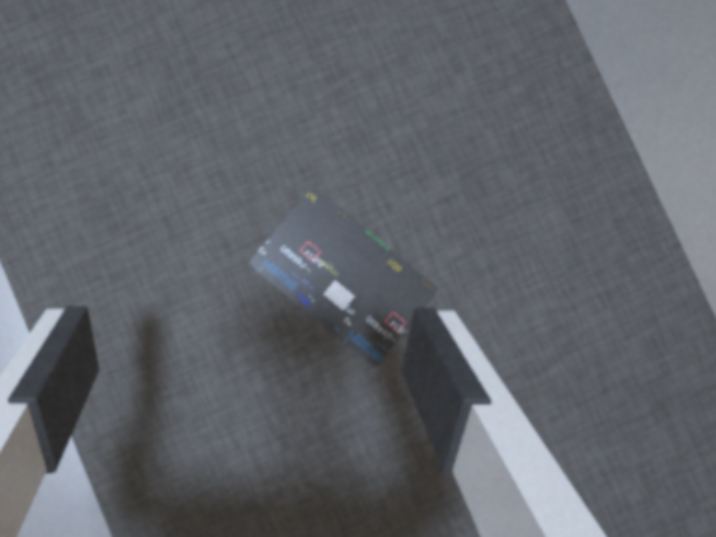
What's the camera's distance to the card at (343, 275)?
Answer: 10.1 inches
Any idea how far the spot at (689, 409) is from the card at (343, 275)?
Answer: 7.7 inches
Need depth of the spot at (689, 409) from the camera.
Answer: 11.7 inches
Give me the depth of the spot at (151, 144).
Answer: 9.3 inches
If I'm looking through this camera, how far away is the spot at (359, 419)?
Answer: 10.0 inches
